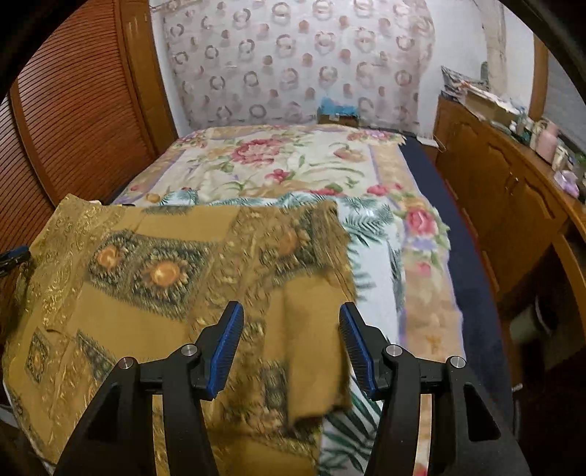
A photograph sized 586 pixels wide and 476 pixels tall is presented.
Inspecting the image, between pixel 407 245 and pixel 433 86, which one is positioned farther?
pixel 433 86

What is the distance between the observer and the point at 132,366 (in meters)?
0.063

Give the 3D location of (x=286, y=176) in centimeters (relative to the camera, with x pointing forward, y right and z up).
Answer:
(80.1, -0.7, 28.6)

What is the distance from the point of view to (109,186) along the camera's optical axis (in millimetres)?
810

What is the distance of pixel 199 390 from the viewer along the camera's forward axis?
6.2cm

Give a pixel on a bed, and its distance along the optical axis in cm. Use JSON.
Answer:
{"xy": [293, 165], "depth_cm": 85.6}

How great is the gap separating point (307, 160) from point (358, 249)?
2.421 feet

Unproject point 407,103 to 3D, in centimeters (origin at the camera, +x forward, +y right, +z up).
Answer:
(135.9, 94.9, 121.5)

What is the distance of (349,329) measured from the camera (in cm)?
9.8

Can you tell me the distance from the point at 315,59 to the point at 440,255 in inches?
65.83

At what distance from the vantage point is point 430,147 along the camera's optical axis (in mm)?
1449

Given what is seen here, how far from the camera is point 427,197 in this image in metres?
0.701

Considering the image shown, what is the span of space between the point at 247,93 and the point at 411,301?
1913mm

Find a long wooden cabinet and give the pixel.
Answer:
(513,198)

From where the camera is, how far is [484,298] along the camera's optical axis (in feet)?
1.438

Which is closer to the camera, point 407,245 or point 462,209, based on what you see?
point 407,245

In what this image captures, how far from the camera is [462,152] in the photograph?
110.0 cm

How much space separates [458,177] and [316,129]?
102.5 cm

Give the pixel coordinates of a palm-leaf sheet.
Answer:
(370, 227)

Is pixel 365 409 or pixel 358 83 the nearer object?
pixel 365 409
